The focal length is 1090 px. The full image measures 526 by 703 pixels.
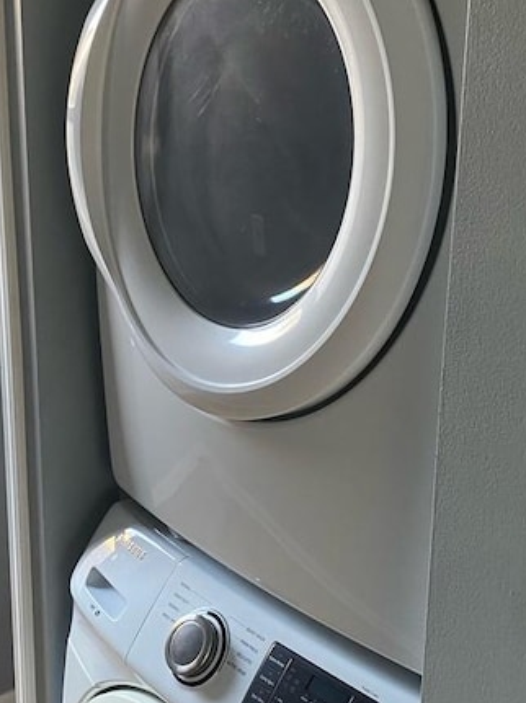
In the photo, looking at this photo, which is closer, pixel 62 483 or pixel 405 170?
pixel 405 170

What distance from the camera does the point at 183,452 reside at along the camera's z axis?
131cm

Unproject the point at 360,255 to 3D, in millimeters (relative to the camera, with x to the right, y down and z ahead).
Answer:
(86, -85, 986)

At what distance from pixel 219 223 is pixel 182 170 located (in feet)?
0.26

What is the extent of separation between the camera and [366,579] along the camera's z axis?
109 cm

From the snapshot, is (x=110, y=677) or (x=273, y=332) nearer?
(x=273, y=332)

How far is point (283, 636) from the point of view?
118 cm

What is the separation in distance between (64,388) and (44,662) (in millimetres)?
427

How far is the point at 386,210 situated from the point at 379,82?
108 millimetres

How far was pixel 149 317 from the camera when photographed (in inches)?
49.4

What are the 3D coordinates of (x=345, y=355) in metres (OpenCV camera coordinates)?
(0.08, 0.00, 1.02)

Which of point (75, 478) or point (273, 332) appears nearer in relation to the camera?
point (273, 332)

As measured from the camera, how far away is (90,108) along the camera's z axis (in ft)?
4.10

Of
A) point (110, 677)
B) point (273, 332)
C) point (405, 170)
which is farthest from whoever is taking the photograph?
point (110, 677)

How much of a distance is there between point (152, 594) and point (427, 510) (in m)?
0.46

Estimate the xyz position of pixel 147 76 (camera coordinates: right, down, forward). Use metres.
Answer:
(-0.13, -0.31, 1.22)

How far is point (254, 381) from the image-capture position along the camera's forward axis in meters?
1.12

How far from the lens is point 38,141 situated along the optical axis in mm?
1393

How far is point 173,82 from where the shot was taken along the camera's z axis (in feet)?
3.93

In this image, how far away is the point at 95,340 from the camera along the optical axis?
58.7 inches

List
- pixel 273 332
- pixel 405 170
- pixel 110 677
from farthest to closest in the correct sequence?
1. pixel 110 677
2. pixel 273 332
3. pixel 405 170

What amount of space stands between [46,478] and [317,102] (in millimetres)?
697

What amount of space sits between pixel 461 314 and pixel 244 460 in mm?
416
